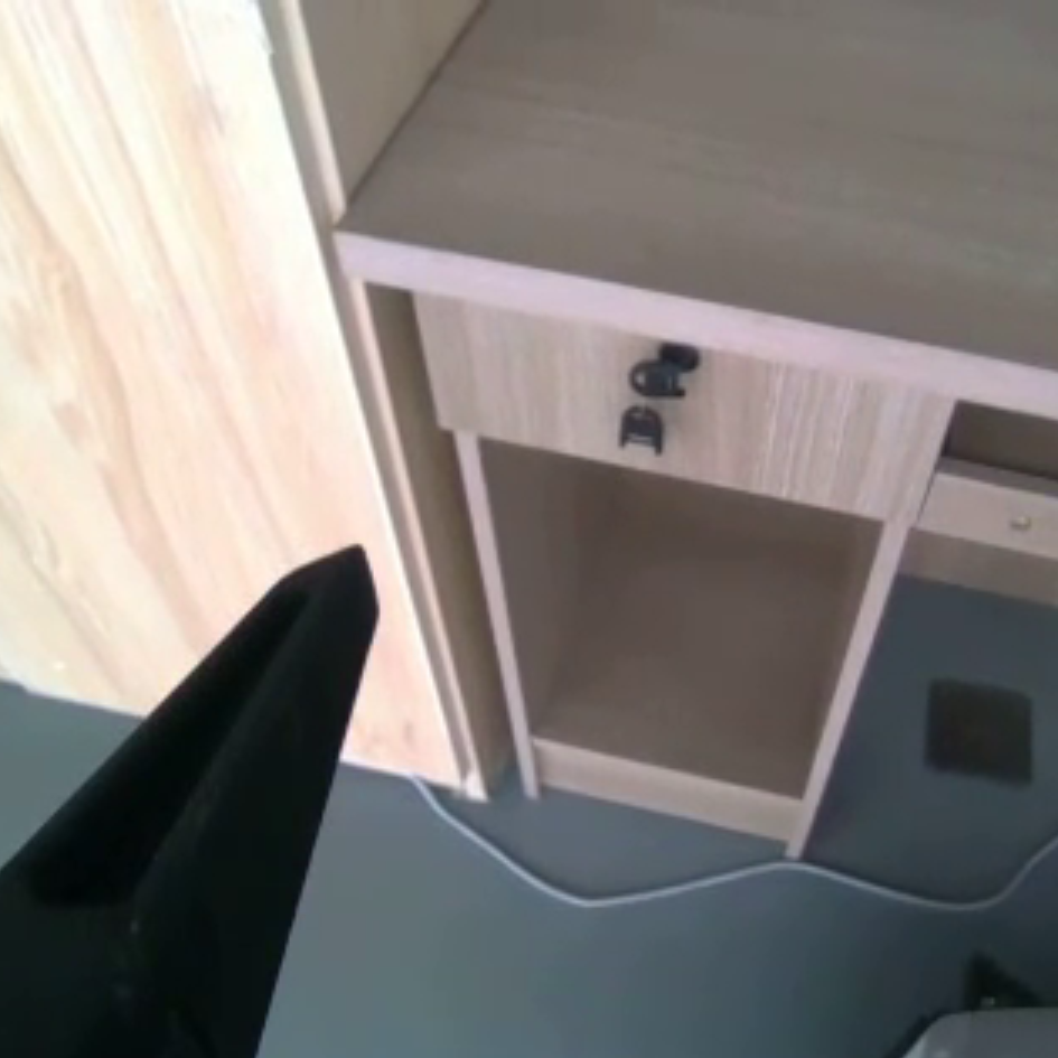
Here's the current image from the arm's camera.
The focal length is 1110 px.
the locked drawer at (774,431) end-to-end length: 27.5 cm
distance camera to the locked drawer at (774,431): 59.1 cm
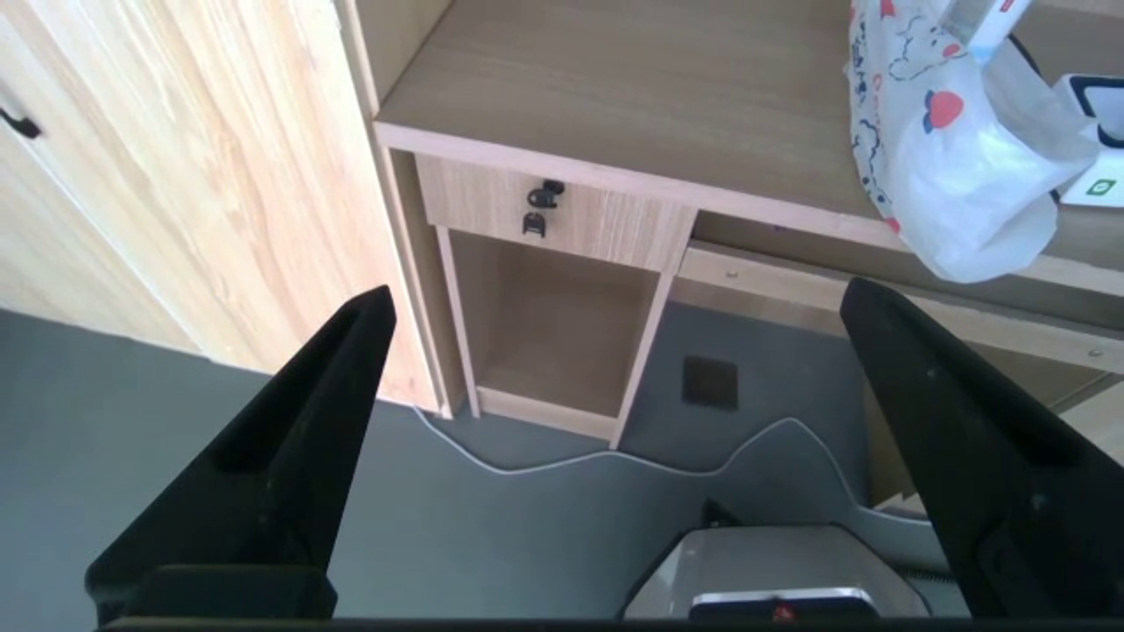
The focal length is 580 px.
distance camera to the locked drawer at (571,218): 58.8 cm
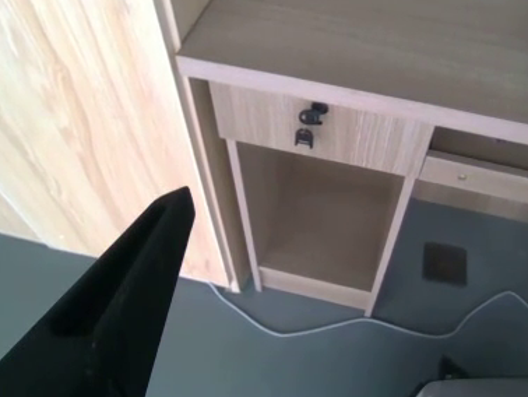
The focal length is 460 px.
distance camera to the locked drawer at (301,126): 58.0 cm
